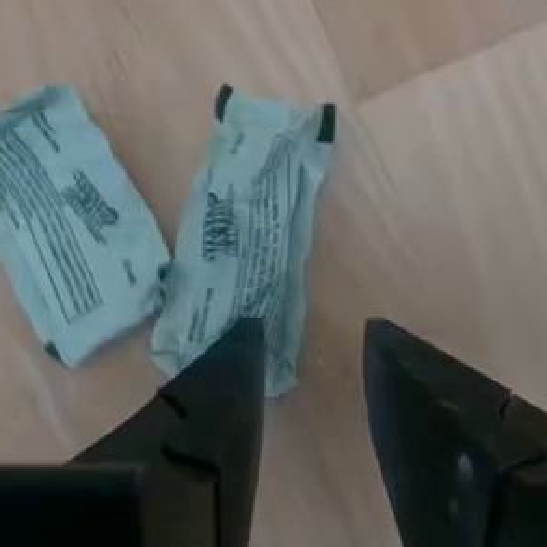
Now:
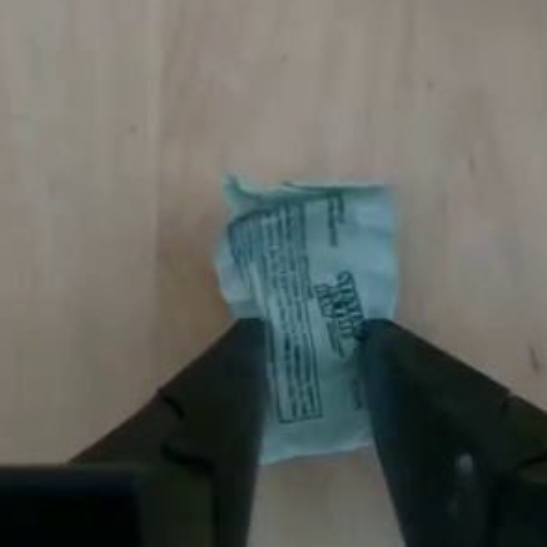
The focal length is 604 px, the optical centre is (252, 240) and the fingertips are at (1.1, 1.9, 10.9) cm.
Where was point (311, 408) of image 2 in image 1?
[92, 300]
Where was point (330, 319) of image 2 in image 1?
[84, 215]
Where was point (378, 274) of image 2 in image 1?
[99, 158]
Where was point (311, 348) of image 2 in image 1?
[75, 246]
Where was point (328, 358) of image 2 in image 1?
[93, 249]
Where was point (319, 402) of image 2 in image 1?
[97, 293]
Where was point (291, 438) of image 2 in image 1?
[80, 323]
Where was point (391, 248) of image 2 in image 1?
[96, 130]
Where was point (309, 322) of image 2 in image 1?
[70, 225]
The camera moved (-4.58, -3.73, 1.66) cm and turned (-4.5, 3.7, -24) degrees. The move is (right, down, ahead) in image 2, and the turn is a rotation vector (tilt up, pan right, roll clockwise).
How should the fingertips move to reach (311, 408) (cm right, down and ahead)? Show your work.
Match in image 1: (92, 300)
Lens distortion: small
Corrected for the turn = (92, 300) rotated by (4.5, -3.7, 24) degrees = (50, 175)
Disparity in x = 50 − 311 = -261 px
Pixels from centre = 50 − 252 = -202 px
Depth = (focal length × move right − pixels from centre × move ahead) ÷ disparity = (604 × (-4.58) − (-202) × 1.66) ÷ (-261) = (-2766.32 − (-335.32)) ÷ (-261) = -2431 ÷ (-261) = 9.3 cm
Right of the camera = (x − centre x) × depth ÷ focal length = (311 − 252) × 9.3 ÷ 604 = 0.9 cm
Down from the camera = (y − centre y) × depth ÷ focal length = (408 − 240) × 9.3 ÷ 604 = 2.6 cm
Offset = (right, down, depth) − fingertips = (0.9, 2.6, 9.3) − (1.1, 1.9, 10.9) = (-0.2, 0.7, -1.6) cm
Would closing now pinch that exact spot? yes
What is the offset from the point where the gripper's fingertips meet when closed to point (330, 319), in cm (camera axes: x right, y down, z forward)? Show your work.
Match in image 1: (84, 215)
Lens distortion: small
Corrected for the turn = (84, 215) rotated by (4.5, -3.7, 24) degrees = (76, 91)
Disparity in x = 76 − 330 = -254 px
Pixels from centre = 76 − 252 = -176 px
Depth = (focal length × move right − pixels from centre × move ahead) ÷ disparity = (604 × (-4.58) − (-176) × 1.66) ÷ (-254) = (-2766.32 − (-292.16)) ÷ (-254) = -2474.16 ÷ (-254) = 9.7 cm
Right of the camera = (x − centre x) × depth ÷ focal length = (330 − 252) × 9.7 ÷ 604 = 1.3 cm
Down from the camera = (y − centre y) × depth ÷ focal length = (319 − 240) × 9.7 ÷ 604 = 1.3 cm
Offset = (right, down, depth) − fingertips = (1.3, 1.3, 9.7) − (1.1, 1.9, 10.9) = (0.2, -0.6, -1.2) cm
Would closing now pinch that exact spot? yes
